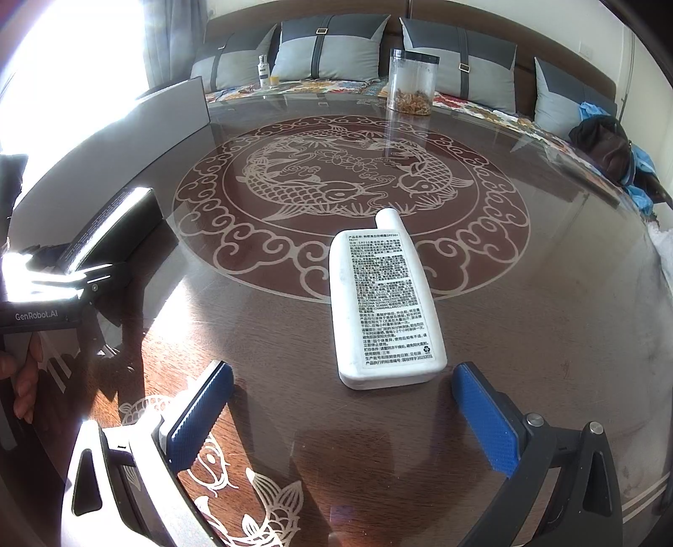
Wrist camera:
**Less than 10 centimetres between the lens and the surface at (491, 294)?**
No

